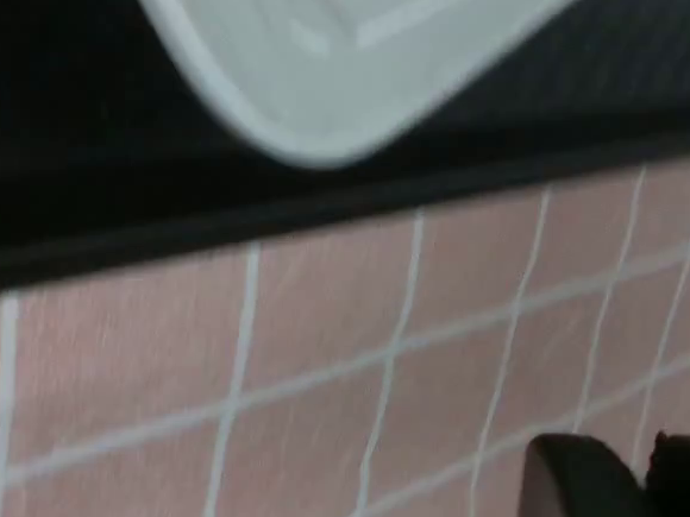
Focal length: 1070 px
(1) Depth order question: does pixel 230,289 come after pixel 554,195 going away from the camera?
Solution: no
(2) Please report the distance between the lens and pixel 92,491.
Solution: Roughly 0.174 m from the viewpoint.
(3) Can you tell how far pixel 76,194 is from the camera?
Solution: The camera is 0.149 m from pixel 76,194.
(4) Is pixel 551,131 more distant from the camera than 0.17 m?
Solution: yes
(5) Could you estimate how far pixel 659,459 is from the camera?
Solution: I'd say 0.114 m.
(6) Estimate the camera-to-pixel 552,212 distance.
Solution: Roughly 0.262 m from the viewpoint.
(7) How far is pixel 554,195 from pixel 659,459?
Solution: Somewhere around 0.152 m.
